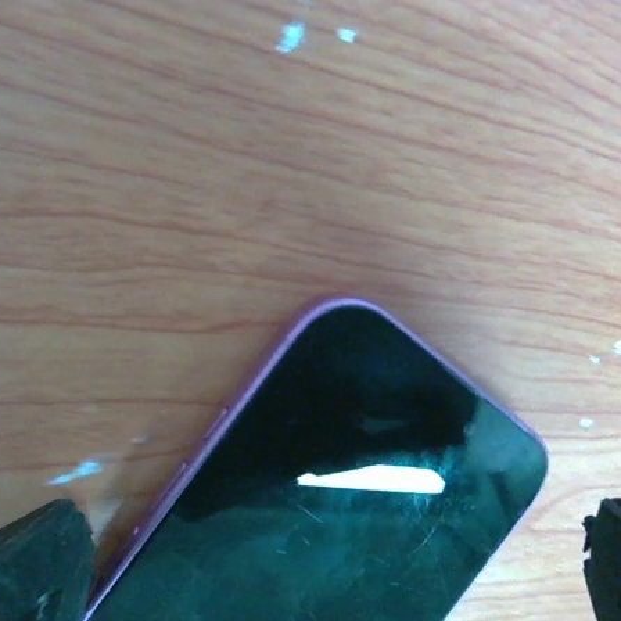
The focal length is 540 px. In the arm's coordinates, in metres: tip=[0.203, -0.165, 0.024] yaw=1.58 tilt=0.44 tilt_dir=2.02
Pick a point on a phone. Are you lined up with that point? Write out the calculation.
Phone: pixel (344, 499)
Spot straight below the gripper: (312, 498)
Error right in the image ≈ 0.007 m
Error up in the image ≈ -0.002 m
Image right, in the arm's axes = (cos(yaw), sin(yaw)) = (cos(1.58), sin(1.58)) = (-0.009, 1.000)
Image up, in the arm's axes = (-sin(yaw), cos(yaw)) = (-1.000, -0.009)
Move = error right * image right + error up * image up = 0.007 * (-0.009, 1.000) + (-0.002) * (-1.000, -0.009) = (0.002, 0.007) m
Goal = tip + move = (0.203, -0.165) + (0.002, 0.007) = (0.205, -0.158) m
Distance to move = sqrt(0.002^2 + 0.007^2) = 0.007 m
Lined up (within 0.02 m)? 0.007 < 0.02, so yes
